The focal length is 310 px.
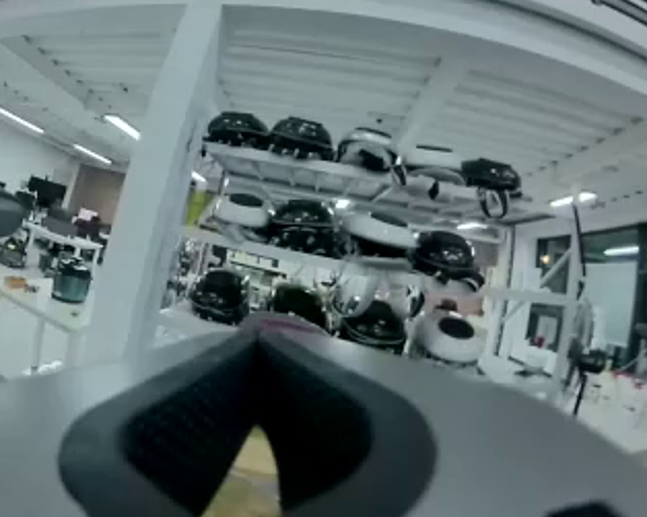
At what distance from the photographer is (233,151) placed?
130.5 centimetres

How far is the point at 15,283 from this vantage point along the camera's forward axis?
4.840ft

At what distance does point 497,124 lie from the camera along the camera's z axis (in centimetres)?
252.9

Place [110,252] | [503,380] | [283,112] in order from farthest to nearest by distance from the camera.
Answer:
[283,112] → [503,380] → [110,252]

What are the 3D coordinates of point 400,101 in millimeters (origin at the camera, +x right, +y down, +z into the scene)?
(708, -1294, 2440)

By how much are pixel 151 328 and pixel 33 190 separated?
588.5cm

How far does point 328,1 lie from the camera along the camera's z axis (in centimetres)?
121.3

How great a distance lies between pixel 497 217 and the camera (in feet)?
4.372

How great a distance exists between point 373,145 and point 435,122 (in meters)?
1.743

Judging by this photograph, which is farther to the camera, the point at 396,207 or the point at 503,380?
the point at 396,207

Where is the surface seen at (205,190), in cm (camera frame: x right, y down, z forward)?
(-55.4, -30.6, 136.4)

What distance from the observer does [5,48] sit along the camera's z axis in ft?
4.995

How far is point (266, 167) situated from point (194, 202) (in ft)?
1.515

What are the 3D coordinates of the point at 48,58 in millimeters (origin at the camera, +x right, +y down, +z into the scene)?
(-2904, -1981, 2013)

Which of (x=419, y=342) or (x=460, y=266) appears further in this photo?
(x=419, y=342)

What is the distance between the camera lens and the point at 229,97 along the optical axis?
269.0cm

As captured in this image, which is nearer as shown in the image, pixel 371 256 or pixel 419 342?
pixel 371 256

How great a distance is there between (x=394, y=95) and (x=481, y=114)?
0.789 meters

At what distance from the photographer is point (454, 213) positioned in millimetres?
1951

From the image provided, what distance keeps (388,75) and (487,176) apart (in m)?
1.236

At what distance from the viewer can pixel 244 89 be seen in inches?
98.31

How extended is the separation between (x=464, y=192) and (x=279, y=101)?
205.3 centimetres

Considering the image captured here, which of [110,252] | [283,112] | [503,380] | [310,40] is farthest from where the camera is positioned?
[283,112]
